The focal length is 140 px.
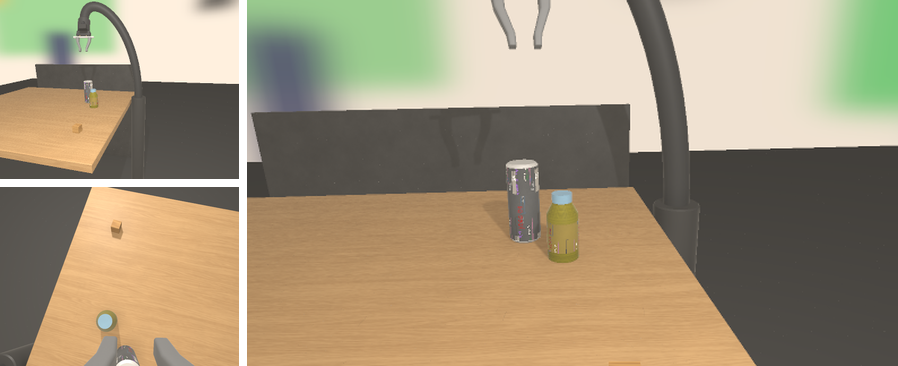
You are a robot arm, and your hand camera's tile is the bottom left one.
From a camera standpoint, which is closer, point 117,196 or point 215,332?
point 215,332

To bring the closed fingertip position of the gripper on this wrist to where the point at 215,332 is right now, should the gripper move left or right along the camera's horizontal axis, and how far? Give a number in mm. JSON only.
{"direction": "right", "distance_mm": 249}

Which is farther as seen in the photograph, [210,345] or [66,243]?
[66,243]

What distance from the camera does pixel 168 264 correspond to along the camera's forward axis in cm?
43.6

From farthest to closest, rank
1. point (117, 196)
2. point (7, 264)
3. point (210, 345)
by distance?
point (7, 264), point (117, 196), point (210, 345)

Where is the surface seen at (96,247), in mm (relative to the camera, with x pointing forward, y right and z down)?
(453, -74, -93)

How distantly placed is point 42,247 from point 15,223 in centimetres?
36.4

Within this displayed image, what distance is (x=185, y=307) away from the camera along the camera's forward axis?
1.316 feet

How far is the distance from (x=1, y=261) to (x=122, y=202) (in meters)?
1.206

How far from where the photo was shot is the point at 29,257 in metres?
1.181

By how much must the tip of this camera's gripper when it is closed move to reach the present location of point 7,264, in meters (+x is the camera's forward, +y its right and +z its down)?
(1.071, -0.941, -0.148)

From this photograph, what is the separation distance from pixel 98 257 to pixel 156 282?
0.635 feet

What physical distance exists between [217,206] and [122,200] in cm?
126.2

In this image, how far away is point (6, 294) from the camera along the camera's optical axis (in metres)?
1.100

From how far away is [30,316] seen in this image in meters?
1.056

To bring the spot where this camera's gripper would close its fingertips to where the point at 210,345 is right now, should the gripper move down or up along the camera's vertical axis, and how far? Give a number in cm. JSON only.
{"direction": "down", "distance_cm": 13.5}

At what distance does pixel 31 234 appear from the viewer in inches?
48.82

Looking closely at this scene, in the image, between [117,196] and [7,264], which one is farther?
[7,264]

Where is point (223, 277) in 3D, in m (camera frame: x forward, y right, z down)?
(0.424, 0.311, 0.003)

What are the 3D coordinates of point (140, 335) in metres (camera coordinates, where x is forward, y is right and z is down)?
(0.383, 0.058, 0.159)

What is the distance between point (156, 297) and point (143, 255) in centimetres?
13.5

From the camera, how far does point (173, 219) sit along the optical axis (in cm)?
47.9

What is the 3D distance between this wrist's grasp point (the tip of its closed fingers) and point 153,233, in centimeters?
42.8

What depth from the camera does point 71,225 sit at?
49.66 inches

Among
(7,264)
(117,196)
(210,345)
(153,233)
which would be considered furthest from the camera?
(7,264)

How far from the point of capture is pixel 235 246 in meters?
0.450

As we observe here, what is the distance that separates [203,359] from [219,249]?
1.080 feet
